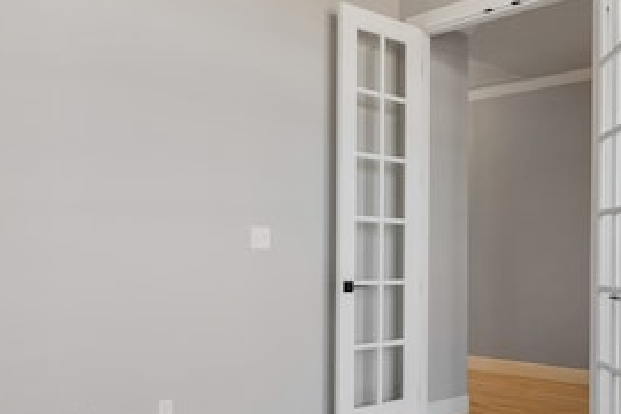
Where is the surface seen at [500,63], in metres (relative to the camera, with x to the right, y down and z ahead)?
(1.71, -1.27, 5.90)

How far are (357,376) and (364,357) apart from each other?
12cm

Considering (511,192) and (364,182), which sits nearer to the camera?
(364,182)

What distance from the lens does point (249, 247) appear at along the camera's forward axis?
353 cm

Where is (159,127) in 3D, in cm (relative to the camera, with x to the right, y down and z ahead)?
(-65, -35, 326)

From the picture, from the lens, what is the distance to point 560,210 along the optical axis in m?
5.98

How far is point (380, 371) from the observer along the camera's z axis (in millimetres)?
3873

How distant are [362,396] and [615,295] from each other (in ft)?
5.39

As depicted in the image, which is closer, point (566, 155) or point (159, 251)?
point (159, 251)

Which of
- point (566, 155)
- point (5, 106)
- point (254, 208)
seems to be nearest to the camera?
point (5, 106)

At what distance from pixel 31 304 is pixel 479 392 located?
3.66 meters

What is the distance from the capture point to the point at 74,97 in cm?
304

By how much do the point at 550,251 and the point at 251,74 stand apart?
3.66 metres

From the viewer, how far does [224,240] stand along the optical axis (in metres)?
3.44

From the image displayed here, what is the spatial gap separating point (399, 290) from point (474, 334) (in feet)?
9.62

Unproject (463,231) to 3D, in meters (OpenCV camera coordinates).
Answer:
(1.08, 0.17, 4.57)

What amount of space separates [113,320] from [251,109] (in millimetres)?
1252

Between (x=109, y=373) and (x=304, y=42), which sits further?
(x=304, y=42)

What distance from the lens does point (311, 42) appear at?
12.7 ft

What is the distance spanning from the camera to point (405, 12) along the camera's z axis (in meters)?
4.28

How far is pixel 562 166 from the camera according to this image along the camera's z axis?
5.99 m

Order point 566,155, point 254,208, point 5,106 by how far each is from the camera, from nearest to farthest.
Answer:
point 5,106 → point 254,208 → point 566,155

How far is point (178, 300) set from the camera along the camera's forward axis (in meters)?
3.26
